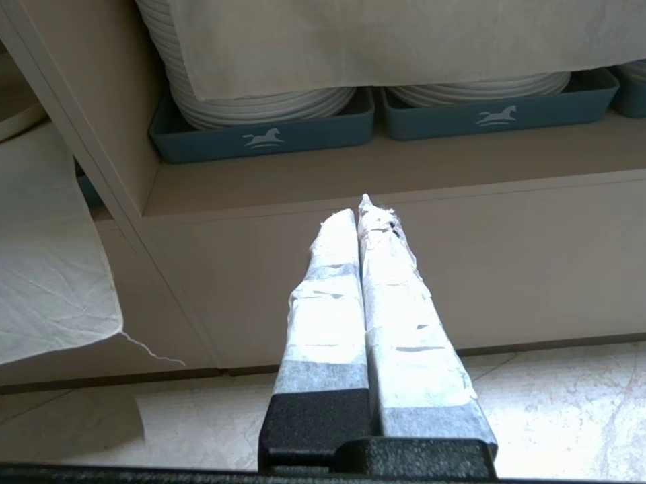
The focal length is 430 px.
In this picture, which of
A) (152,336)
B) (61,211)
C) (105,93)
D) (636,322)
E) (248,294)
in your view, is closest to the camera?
(105,93)

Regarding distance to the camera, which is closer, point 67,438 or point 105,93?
point 105,93

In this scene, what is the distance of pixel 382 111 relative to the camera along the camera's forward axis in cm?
54.5

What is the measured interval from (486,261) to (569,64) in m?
0.239

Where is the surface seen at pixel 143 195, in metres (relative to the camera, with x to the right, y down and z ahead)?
(-0.196, -0.051, 0.474)

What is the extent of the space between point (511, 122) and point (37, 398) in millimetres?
878

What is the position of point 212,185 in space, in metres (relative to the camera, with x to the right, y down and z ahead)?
(-0.124, -0.064, 0.490)

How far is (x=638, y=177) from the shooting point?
0.459 metres

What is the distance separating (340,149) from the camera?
510 mm

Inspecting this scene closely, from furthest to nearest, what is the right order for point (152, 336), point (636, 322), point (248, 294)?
point (636, 322) > point (152, 336) > point (248, 294)

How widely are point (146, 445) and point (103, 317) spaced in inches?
12.66

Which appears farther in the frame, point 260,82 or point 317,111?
point 317,111

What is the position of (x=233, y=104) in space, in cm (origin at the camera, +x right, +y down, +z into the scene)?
(-9.8, -15.0, 47.3)

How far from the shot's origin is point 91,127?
0.385 m

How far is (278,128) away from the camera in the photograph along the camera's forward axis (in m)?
0.492

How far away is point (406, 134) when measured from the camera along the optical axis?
19.85 inches

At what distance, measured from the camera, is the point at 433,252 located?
0.527 metres

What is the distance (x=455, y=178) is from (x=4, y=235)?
1.597 ft

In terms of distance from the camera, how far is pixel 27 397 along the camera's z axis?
0.763 m

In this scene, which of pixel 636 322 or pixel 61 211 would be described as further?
pixel 636 322

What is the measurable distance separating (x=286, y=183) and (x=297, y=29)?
155mm

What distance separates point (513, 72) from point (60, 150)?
19.10 inches

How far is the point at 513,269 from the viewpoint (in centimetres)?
56.2
